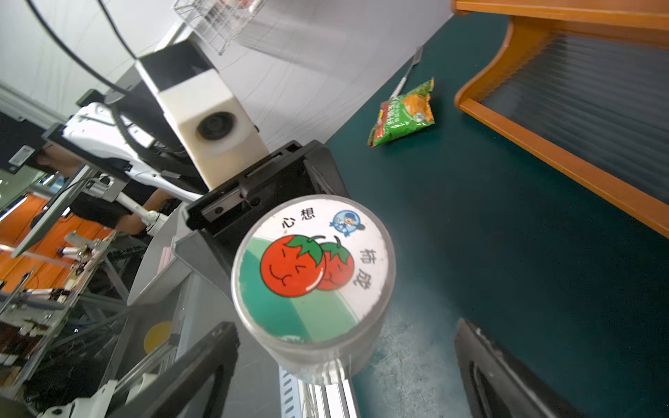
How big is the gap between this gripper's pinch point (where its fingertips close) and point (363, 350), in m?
0.013

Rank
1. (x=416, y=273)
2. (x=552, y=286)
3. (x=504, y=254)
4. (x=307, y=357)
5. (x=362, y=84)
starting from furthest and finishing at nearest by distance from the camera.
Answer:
(x=362, y=84) → (x=416, y=273) → (x=504, y=254) → (x=552, y=286) → (x=307, y=357)

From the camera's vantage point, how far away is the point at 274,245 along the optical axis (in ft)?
0.352

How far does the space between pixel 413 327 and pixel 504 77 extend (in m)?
0.411

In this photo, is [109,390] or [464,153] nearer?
[464,153]

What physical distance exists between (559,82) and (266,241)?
1.540ft

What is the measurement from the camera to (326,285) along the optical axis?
0.097 m

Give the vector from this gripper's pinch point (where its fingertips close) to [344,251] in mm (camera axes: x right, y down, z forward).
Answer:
(0, -30, 11)

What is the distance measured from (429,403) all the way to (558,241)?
21.9cm

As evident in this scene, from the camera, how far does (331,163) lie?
17.7 centimetres

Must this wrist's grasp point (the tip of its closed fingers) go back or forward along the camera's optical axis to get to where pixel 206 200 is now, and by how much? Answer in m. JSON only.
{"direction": "forward", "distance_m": 0.063}

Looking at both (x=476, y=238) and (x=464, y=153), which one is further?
(x=464, y=153)

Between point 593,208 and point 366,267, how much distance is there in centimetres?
30.6

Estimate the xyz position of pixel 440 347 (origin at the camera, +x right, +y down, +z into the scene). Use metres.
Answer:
(0.115, 0.158, 0.275)

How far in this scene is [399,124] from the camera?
0.474 m

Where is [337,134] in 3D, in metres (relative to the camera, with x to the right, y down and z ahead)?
(-0.015, -0.185, 0.684)

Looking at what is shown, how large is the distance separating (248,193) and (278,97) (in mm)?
568

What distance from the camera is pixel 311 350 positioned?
84 mm

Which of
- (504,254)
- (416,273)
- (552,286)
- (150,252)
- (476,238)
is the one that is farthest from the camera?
(150,252)

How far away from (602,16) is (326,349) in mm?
283

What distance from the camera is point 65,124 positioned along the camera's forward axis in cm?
34.7

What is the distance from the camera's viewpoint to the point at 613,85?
30.1cm

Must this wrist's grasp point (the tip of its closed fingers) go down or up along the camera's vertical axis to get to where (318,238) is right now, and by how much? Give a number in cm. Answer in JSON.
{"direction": "up", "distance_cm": 3.5}

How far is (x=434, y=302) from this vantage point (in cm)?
30.5

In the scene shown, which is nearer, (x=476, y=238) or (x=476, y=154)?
(x=476, y=238)

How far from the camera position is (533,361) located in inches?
8.86

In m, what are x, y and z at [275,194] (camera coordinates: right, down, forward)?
(-0.050, -0.006, 0.174)
